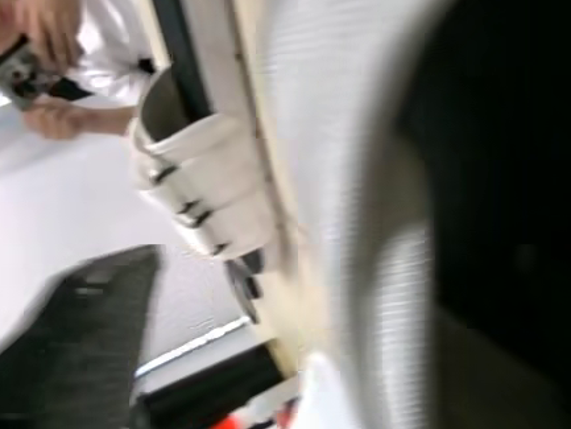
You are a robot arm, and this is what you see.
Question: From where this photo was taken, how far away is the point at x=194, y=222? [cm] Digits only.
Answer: 33.2

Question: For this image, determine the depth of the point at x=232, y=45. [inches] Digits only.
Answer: 11.2

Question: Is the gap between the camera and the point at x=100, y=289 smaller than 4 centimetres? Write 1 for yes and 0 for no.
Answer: 0

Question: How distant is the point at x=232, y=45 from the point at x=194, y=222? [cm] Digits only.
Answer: 11.2

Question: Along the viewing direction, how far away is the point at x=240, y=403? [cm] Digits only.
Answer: 49.4

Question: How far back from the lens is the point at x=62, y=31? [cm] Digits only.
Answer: 82.5

